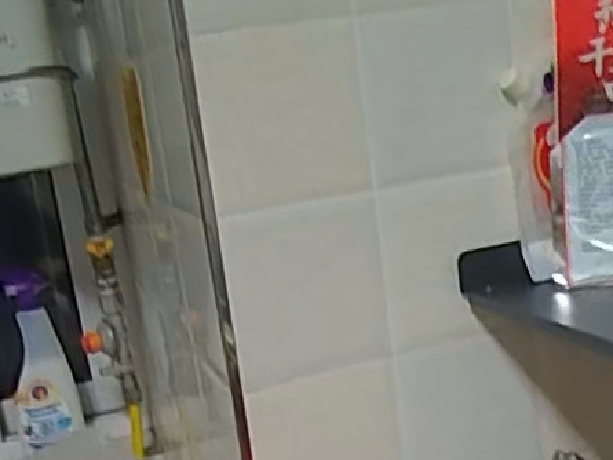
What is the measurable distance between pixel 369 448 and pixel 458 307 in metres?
0.152

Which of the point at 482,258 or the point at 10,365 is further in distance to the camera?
the point at 10,365

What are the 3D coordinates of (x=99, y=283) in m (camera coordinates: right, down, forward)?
(-0.283, 0.073, 1.227)

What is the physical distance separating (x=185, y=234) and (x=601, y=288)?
60.2 centimetres

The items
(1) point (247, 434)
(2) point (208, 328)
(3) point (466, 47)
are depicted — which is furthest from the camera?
(2) point (208, 328)

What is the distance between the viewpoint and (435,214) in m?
0.781

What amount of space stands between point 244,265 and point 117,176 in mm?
452

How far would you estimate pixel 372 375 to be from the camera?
80.4cm

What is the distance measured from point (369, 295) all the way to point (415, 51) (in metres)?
0.229

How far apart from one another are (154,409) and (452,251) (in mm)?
727

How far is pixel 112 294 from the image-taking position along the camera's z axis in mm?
1232

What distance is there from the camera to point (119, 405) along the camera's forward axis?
1410mm

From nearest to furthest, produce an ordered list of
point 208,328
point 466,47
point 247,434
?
point 247,434, point 466,47, point 208,328

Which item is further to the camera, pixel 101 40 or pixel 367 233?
pixel 101 40

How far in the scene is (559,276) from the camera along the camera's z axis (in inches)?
31.38

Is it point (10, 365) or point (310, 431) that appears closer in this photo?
point (310, 431)

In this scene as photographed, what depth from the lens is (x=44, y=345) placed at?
1313mm

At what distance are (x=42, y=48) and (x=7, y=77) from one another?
74 millimetres

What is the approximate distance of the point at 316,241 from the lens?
2.597 ft

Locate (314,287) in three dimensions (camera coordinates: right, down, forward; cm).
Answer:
(0.8, 5.2, 81.9)

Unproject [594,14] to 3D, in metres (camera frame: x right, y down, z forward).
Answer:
(0.266, -0.199, 0.841)

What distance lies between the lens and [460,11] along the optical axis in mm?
823

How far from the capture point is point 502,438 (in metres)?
0.859
